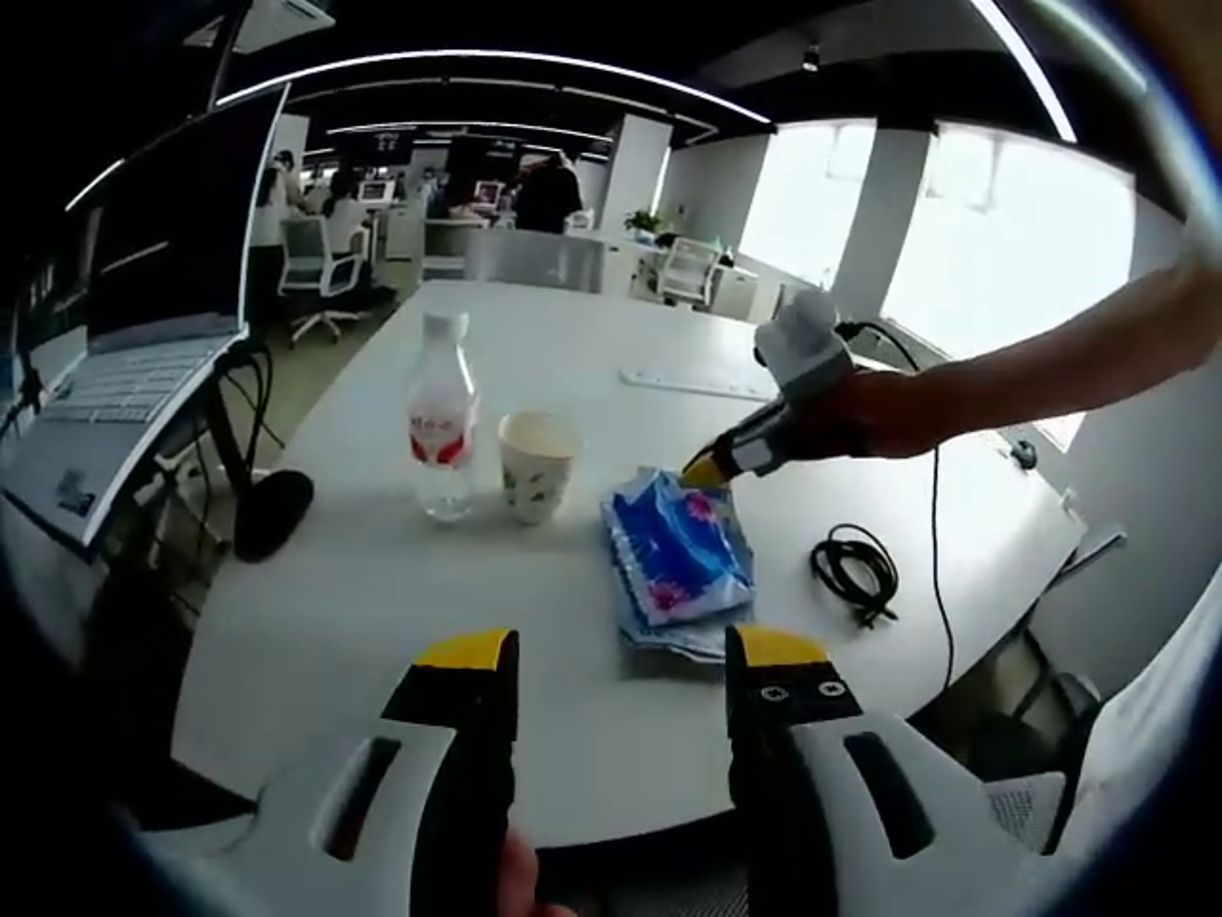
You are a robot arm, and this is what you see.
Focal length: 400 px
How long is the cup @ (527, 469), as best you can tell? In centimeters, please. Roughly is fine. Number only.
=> 9
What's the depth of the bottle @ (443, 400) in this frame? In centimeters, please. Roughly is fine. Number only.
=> 26
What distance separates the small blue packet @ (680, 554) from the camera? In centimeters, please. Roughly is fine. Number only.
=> 30
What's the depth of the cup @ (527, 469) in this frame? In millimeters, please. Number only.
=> 306
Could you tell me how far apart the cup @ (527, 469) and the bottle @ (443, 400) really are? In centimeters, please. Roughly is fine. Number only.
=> 8
